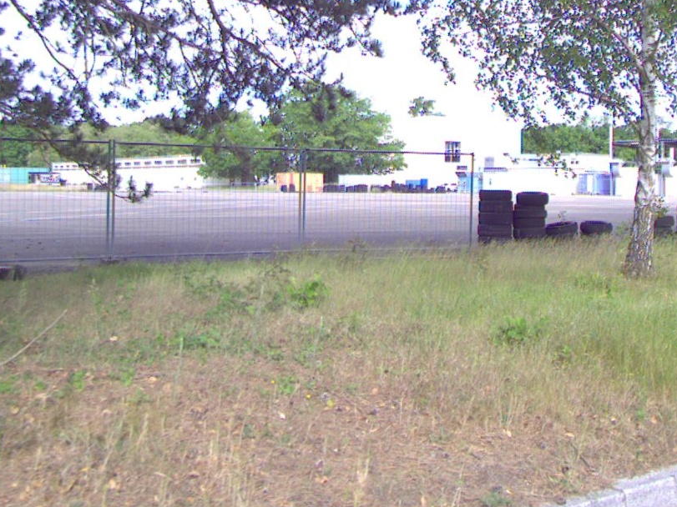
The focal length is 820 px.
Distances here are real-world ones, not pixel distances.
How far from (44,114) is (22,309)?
5118mm

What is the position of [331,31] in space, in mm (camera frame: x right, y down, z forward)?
(-86, -2871, 10831)

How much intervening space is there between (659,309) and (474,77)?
7137mm

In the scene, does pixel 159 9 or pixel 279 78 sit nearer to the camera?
pixel 159 9

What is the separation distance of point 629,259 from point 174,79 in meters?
6.52

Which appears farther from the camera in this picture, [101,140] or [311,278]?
[101,140]

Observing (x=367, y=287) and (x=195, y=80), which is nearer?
(x=367, y=287)

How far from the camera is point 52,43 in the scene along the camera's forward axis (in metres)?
10.3

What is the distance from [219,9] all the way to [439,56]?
10.6ft

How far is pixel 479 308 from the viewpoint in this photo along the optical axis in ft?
22.7

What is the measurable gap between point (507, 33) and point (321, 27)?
274 cm

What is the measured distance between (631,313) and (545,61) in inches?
255

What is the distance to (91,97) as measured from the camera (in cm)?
1070

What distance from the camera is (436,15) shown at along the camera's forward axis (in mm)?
10980

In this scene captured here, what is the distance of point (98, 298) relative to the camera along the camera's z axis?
7.07 metres

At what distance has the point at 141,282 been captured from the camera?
8.06 meters

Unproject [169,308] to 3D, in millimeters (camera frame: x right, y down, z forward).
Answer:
(-1438, 443, 7049)

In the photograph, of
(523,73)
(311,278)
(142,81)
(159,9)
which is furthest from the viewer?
(523,73)

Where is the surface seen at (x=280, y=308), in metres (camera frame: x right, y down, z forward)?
(-0.47, 0.43, 6.87)

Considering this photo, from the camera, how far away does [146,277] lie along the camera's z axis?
8998mm

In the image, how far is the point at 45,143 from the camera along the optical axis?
11.5 m

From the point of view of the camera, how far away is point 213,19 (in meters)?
10.5

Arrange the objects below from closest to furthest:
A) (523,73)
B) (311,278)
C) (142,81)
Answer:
(311,278)
(142,81)
(523,73)
